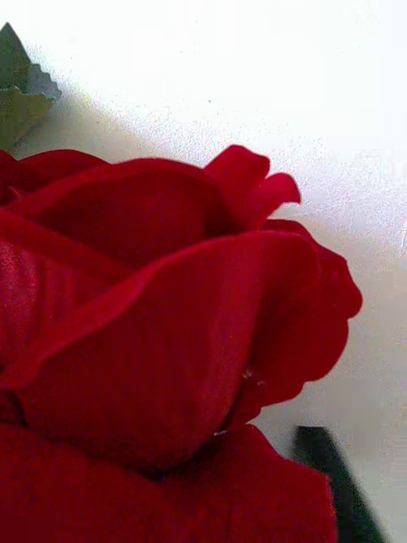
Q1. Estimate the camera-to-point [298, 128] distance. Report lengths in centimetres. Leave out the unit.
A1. 9.9

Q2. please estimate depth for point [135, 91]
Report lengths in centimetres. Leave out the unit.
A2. 10.4

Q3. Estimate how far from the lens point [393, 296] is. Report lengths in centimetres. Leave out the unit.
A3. 9.7

